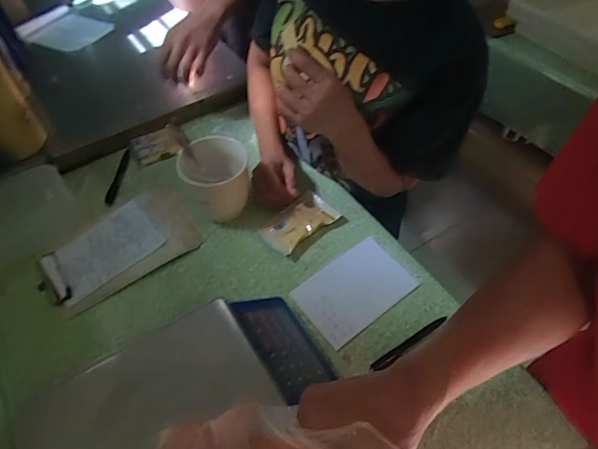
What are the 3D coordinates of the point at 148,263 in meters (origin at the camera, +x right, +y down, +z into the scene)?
(-0.225, 0.058, 0.597)

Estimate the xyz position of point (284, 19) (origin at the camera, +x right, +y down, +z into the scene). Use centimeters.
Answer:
(-2.1, -31.1, 60.4)

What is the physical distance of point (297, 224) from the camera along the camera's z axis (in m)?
0.642

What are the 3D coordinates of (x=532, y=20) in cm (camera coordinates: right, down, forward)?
(60.2, -52.6, 102.9)

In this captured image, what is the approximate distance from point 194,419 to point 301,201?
1.245 ft

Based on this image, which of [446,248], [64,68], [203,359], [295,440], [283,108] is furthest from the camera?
[446,248]

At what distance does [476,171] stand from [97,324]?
4.349 feet

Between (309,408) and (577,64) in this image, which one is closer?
(309,408)

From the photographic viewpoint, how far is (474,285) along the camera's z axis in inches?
59.71

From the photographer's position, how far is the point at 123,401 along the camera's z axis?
1.256ft

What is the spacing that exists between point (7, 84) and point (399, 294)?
2.209 feet

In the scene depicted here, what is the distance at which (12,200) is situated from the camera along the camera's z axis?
61.9 cm

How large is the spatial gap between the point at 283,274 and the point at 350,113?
25.0 cm

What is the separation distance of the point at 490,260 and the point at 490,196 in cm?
24.3

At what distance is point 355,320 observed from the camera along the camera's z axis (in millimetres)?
559

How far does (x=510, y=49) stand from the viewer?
1046mm

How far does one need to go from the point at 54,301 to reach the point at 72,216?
0.145 metres

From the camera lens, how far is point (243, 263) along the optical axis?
0.608 metres

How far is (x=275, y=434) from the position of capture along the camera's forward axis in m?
0.282

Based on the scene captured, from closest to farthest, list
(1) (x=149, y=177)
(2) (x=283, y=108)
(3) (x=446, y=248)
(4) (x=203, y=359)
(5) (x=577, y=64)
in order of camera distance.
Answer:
(4) (x=203, y=359), (2) (x=283, y=108), (1) (x=149, y=177), (5) (x=577, y=64), (3) (x=446, y=248)

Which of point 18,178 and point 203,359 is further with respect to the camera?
point 18,178

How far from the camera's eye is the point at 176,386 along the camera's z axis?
397mm

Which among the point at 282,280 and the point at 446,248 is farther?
the point at 446,248
